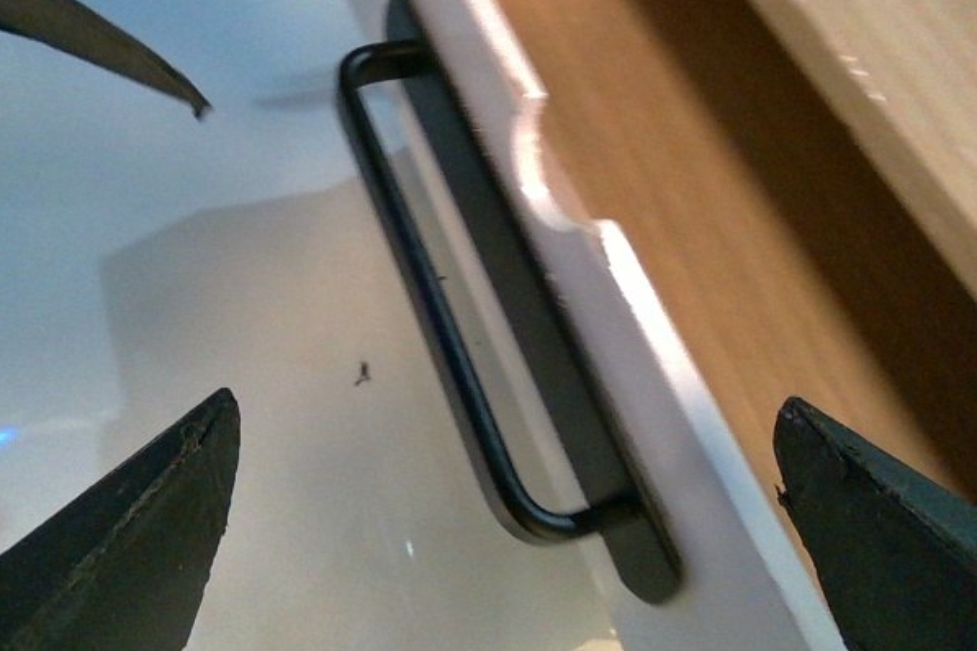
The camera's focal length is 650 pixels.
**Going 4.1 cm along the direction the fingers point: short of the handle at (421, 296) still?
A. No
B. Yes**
B

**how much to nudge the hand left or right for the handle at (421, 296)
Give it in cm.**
Left by 1.7 cm.

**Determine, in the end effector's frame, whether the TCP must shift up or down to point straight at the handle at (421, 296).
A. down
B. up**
A

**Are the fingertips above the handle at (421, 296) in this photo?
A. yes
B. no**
B

